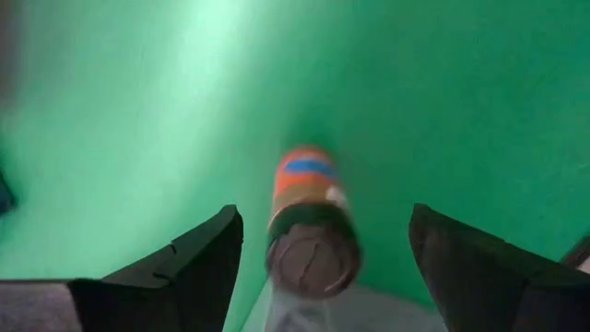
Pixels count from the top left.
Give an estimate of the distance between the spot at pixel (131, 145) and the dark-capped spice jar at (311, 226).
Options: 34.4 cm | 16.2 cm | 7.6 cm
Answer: 16.2 cm
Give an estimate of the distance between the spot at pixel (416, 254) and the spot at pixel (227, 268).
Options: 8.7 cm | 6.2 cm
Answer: 6.2 cm
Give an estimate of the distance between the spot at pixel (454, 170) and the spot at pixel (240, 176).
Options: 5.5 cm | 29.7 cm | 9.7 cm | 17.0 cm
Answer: 17.0 cm
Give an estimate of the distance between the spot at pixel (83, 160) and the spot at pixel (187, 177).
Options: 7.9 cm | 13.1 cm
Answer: 7.9 cm
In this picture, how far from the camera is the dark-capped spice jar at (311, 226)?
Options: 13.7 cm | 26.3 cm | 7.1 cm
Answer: 13.7 cm
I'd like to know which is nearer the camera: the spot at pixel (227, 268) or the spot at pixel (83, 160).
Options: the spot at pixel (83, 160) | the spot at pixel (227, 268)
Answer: the spot at pixel (227, 268)
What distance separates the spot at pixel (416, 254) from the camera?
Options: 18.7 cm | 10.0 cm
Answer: 10.0 cm
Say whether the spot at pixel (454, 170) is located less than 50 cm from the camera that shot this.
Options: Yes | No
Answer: Yes
